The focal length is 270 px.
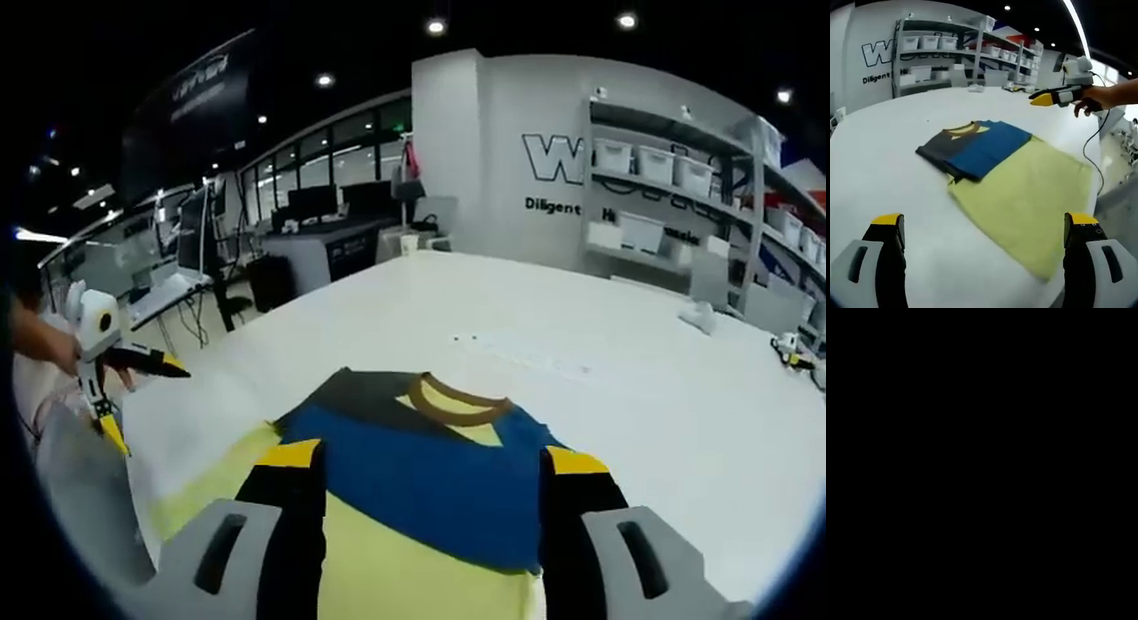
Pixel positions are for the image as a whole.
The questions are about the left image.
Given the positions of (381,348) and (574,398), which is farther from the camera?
(381,348)

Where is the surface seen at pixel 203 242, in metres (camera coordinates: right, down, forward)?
(-0.568, -0.206, 0.494)

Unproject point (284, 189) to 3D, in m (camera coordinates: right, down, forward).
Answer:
(-2.864, -2.686, 4.443)

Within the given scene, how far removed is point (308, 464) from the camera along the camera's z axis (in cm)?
7.5

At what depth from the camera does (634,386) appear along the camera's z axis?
332 millimetres

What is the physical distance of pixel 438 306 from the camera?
62.0cm

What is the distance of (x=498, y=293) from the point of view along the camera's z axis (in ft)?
2.225

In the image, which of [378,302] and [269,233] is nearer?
[378,302]

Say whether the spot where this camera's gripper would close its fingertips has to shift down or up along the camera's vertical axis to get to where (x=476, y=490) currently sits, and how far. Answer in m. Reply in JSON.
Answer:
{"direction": "down", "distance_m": 0.104}

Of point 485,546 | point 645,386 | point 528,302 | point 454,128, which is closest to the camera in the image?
point 485,546

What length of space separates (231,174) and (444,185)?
5.363 metres

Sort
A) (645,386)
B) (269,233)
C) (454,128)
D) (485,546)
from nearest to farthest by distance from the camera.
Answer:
(485,546), (645,386), (454,128), (269,233)

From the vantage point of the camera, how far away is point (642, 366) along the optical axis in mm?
374

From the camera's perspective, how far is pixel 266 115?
3316 mm

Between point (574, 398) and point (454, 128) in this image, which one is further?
point (454, 128)

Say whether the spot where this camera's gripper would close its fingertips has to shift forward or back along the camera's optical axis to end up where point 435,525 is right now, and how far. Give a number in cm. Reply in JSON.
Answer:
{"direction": "forward", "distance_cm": 6.5}

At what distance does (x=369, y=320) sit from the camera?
563 millimetres

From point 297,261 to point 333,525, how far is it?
2432 mm

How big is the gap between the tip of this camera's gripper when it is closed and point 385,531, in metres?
0.151

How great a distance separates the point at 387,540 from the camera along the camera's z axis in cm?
18.1

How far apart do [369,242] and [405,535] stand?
2.455 metres

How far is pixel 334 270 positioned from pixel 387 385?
2010 mm

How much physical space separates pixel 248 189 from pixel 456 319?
711.4 centimetres

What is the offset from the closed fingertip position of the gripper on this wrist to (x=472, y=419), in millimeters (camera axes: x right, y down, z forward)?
(41, 60, 182)

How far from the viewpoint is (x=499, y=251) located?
101.42 inches

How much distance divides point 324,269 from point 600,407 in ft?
7.187

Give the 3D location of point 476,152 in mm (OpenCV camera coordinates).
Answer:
(429, -1508, 2035)
